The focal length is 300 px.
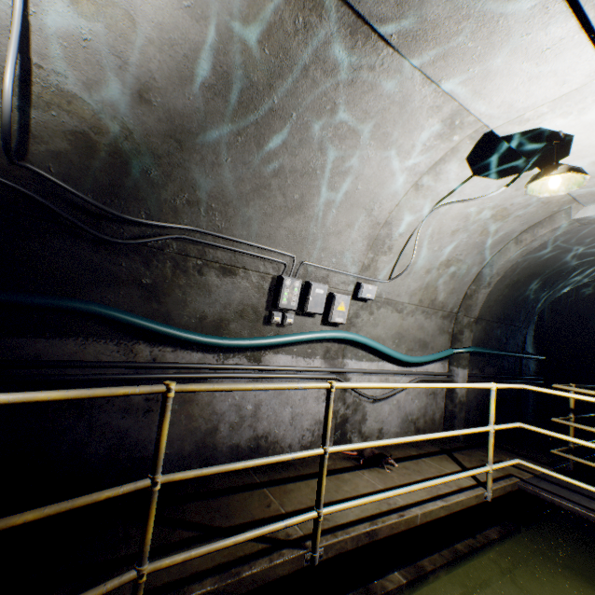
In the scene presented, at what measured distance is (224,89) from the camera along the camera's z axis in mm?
2402

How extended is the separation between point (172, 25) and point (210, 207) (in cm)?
134

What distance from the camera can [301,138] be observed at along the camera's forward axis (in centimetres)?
287

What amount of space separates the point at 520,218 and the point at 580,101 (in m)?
2.33

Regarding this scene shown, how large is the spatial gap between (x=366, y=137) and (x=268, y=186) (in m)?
1.10

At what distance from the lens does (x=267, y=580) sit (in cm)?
205

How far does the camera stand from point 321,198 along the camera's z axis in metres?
3.40

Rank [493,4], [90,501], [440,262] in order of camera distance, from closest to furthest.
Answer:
[90,501], [493,4], [440,262]

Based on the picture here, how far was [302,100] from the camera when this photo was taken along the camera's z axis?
2.59 metres

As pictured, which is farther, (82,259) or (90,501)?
(82,259)

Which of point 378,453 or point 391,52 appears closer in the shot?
point 391,52

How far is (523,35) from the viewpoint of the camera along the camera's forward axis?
2.00 metres

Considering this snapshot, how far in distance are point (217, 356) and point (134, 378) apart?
2.80 ft

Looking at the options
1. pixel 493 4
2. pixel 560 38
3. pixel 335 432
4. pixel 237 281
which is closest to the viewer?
pixel 493 4

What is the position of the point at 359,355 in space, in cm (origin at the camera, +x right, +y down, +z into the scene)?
(92, 86, 439)

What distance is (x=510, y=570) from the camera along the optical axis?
3615 millimetres

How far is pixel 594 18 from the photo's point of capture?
1.95 m

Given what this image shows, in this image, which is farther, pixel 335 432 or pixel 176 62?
pixel 335 432

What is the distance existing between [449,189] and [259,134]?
2500 millimetres

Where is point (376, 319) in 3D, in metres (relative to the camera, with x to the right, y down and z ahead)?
(1.20, 0.34, 4.52)

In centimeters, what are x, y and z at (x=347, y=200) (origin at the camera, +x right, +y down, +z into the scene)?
(59, -115, 352)

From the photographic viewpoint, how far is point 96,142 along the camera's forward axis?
228 cm

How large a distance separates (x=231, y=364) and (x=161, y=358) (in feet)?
2.35
